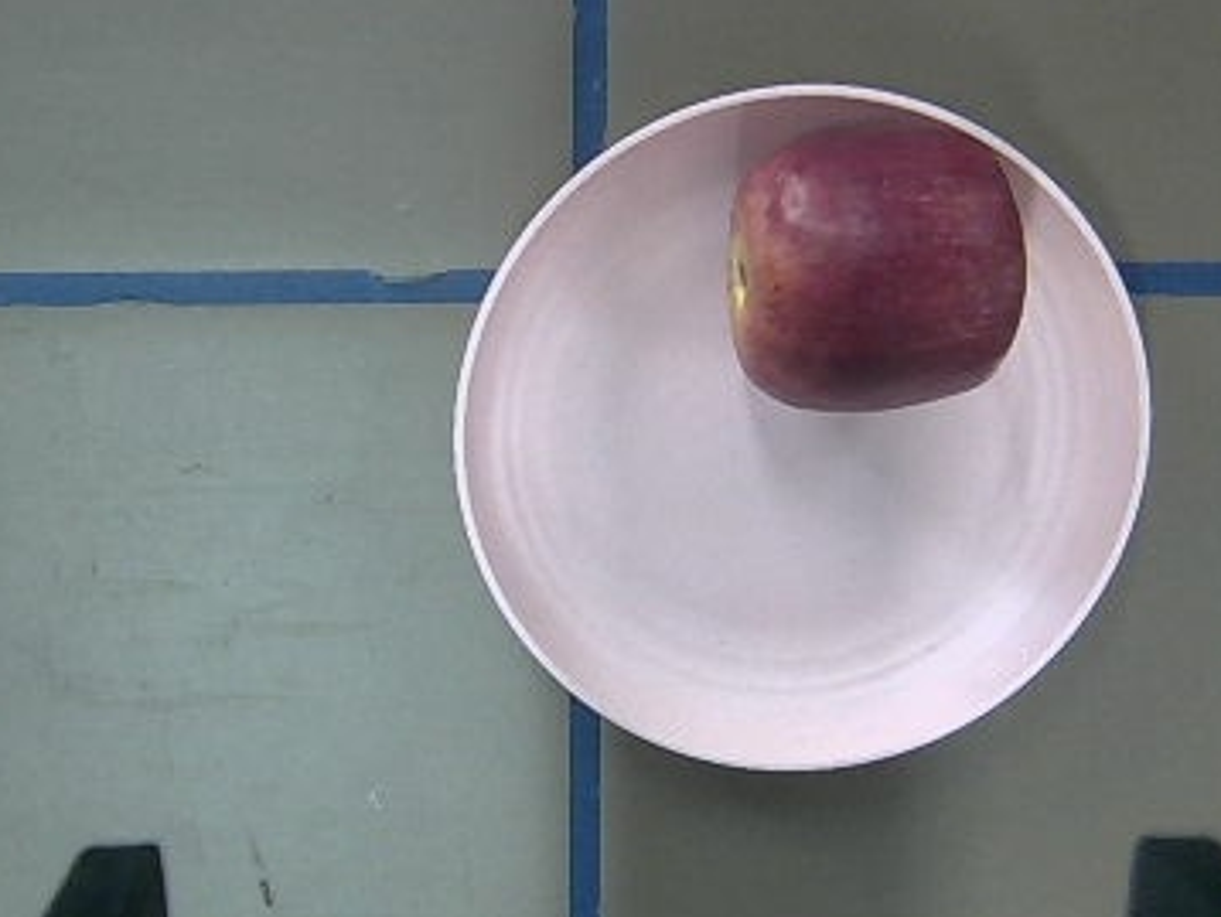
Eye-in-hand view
quick q: the plate @ (769,588) or the apple, which is smaller in real life?
apple
To get the plate @ (769,588) onto the apple, is the required image direction down or up?
up
which direction does the apple have to move sideways to be centered in the pic?
left
